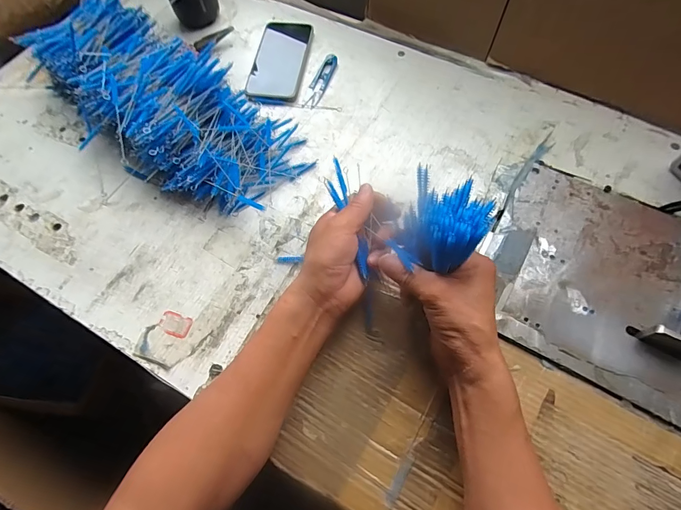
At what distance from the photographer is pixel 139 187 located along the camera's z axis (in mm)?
495

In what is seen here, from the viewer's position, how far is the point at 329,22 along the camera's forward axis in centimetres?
63.6

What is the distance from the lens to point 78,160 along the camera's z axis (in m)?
0.527

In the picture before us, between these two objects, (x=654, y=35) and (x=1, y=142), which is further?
(x=1, y=142)

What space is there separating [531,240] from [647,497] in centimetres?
25.5

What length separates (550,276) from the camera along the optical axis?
1.351 ft

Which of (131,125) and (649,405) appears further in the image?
(131,125)

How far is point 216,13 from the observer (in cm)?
65.1

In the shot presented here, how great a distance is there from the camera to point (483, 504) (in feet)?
0.930

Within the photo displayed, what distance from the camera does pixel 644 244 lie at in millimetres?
424

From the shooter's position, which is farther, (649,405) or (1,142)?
(1,142)

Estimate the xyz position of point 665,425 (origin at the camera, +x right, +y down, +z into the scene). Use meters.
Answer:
(0.300, 0.158, 0.349)

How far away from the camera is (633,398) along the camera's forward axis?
357 mm

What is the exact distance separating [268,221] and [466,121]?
0.309m

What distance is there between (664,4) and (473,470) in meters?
0.560

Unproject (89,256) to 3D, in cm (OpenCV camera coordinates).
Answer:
(-30.8, 0.2, 46.3)

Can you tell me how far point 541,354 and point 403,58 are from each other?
472mm

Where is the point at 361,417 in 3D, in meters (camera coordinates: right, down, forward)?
(0.021, 0.159, 0.369)

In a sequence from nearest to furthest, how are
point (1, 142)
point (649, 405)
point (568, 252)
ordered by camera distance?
point (649, 405) → point (568, 252) → point (1, 142)

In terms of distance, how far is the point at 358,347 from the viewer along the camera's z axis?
1.304 ft

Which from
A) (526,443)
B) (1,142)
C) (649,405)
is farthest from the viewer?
(1,142)

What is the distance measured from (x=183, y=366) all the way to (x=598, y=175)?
547 millimetres

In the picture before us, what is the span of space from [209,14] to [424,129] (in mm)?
422
